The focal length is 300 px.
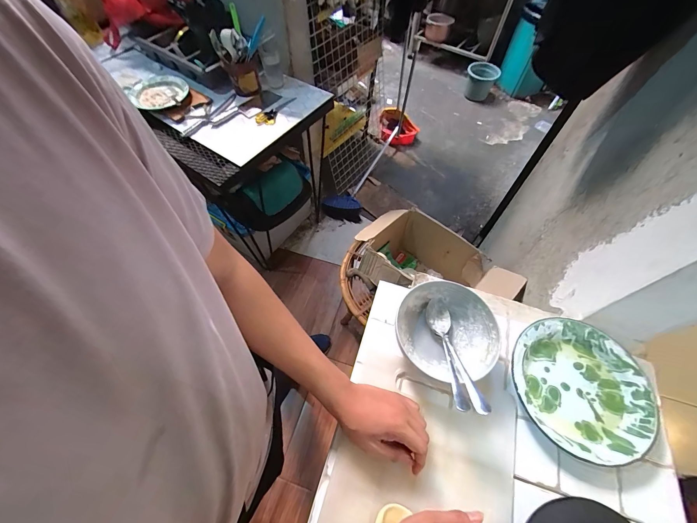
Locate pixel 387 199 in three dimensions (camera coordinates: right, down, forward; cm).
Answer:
(24.9, -39.7, 190.0)

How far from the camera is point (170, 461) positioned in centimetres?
23.2

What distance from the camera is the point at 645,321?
1.645ft

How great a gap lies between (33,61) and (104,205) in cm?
8.2

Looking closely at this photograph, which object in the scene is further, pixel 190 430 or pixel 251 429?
pixel 251 429

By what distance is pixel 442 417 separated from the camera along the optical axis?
1.536 ft

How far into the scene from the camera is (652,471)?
441 millimetres

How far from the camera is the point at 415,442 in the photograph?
404mm

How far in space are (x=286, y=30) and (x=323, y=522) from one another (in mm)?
1397

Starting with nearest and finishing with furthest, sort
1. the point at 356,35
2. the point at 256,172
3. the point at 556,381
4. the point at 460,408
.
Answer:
the point at 460,408 < the point at 556,381 < the point at 256,172 < the point at 356,35

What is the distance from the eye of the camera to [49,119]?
0.17 metres

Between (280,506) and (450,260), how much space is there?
3.596 ft

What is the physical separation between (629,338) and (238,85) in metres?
1.37

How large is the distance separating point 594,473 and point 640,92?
0.67 metres

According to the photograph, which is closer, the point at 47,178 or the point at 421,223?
the point at 47,178

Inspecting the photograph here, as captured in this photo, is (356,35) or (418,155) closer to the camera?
(356,35)

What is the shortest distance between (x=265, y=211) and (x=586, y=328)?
1165mm

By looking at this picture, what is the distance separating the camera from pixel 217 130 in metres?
1.14

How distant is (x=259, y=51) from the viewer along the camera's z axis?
1105 millimetres

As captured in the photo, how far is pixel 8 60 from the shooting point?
6.26 inches

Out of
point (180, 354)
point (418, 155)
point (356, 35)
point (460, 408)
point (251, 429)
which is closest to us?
point (180, 354)

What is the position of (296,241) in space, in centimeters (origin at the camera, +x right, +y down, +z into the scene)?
(-29.3, -11.4, 169.7)

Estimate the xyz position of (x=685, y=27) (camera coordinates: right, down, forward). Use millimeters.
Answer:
(553, -384, 490)
